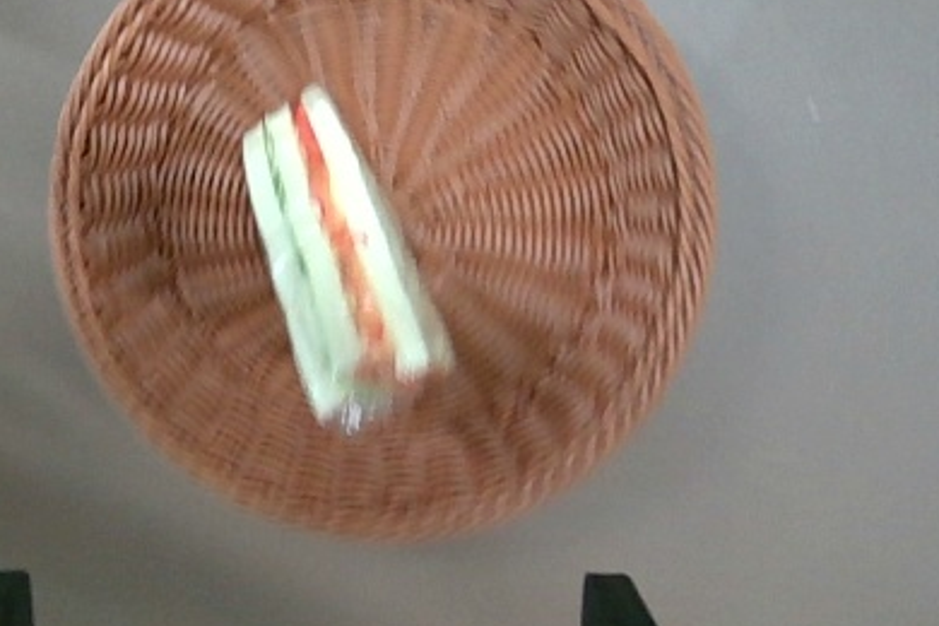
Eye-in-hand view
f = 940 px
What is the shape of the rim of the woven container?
The rim of the woven container is round.
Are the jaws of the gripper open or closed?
Open
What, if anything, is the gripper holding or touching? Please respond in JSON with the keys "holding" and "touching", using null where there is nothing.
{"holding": null, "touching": null}
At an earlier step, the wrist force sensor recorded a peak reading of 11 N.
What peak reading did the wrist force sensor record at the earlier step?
11 N
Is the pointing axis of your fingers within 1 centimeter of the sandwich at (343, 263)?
no
